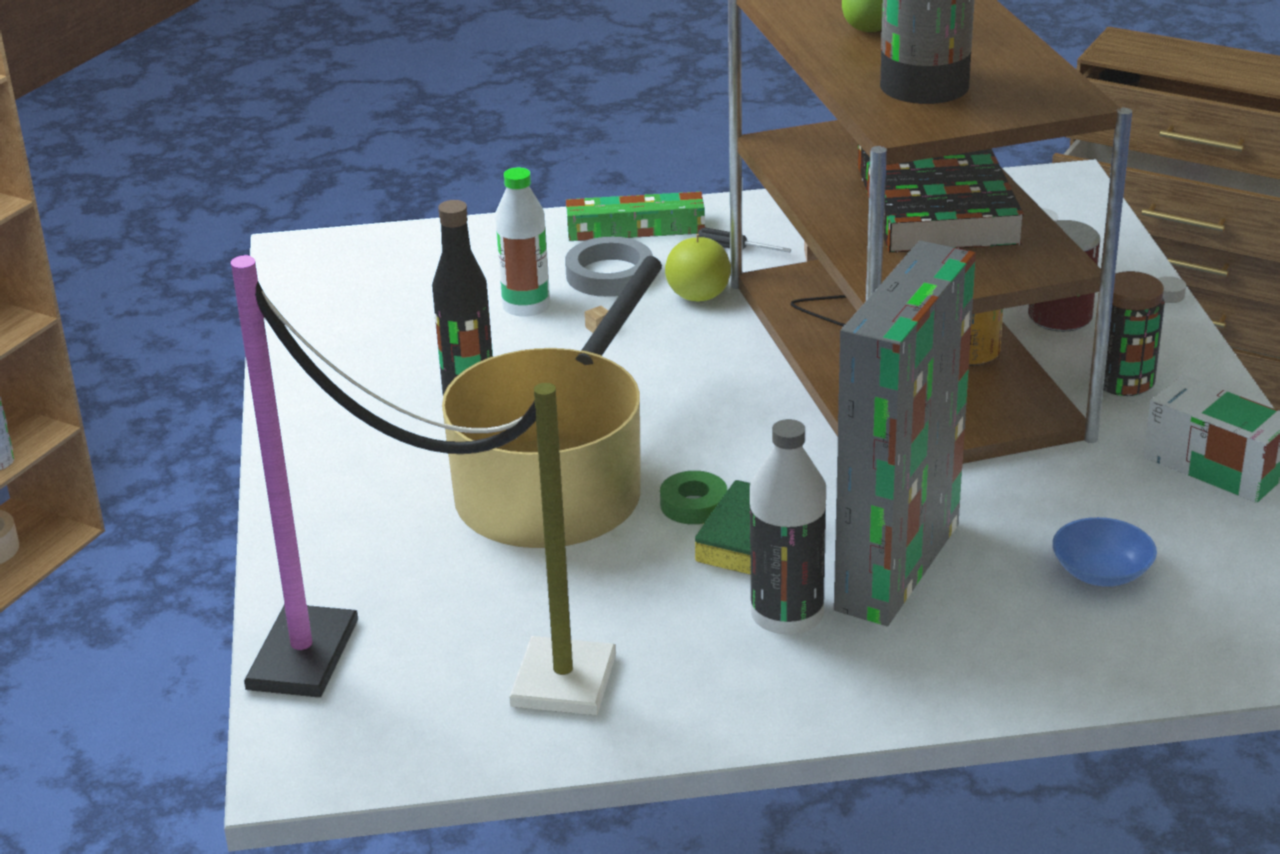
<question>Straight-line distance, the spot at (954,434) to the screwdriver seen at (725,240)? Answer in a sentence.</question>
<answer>Taking depth into account, the spot at (954,434) and the screwdriver seen at (725,240) are 2.2 feet apart.</answer>
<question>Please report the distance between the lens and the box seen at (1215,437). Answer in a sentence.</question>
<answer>Judging by eye, the box seen at (1215,437) is 7.0 feet from the camera.</answer>
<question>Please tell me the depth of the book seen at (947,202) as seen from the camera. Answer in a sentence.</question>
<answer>The image puts the book seen at (947,202) at a depth of 7.2 feet.</answer>
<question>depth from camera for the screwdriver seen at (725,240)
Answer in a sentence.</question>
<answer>Along the camera's viewing axis, the screwdriver seen at (725,240) is 8.6 feet out.</answer>
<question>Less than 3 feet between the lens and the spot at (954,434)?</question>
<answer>No.</answer>
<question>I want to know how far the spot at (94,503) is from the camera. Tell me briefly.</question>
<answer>The scene depth at the spot at (94,503) is 11.9 feet.</answer>
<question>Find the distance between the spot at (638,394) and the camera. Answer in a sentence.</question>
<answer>From where the picture was taken, the spot at (638,394) is about 7.0 feet away.</answer>
